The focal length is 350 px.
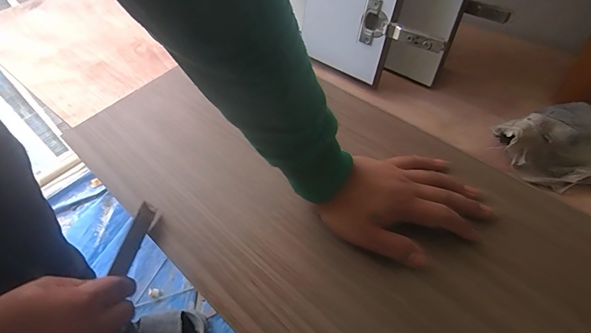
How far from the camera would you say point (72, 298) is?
0.952 feet

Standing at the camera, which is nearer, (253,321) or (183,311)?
(253,321)

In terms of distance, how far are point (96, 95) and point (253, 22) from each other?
438mm

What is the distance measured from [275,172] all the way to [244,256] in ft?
0.36

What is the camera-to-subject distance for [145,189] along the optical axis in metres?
0.42

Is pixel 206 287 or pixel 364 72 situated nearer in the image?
pixel 206 287

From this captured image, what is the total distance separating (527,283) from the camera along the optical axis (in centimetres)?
31.2

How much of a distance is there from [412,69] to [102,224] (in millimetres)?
1071

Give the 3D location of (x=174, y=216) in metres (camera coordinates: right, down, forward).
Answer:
(-0.134, 0.056, 0.395)

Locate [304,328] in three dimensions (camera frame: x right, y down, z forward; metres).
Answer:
(0.008, 0.143, 0.310)

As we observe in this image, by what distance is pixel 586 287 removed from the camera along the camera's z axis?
30.1cm

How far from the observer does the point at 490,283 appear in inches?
12.38

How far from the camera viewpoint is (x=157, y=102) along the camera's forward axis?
521 millimetres

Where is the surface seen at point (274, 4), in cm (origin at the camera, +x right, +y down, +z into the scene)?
(-1.5, -12.0, 25.9)

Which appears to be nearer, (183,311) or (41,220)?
(41,220)

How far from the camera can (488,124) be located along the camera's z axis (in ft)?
1.53

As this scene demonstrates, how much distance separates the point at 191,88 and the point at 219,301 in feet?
1.06

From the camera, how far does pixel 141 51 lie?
653mm

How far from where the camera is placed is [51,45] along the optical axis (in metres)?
0.70

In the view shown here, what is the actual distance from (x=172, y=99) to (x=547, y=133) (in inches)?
19.41

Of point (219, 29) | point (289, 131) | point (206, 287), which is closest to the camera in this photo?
point (219, 29)

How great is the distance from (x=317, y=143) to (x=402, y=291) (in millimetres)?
155

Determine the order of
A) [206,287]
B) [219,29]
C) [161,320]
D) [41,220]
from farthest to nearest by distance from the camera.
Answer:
1. [161,320]
2. [41,220]
3. [206,287]
4. [219,29]
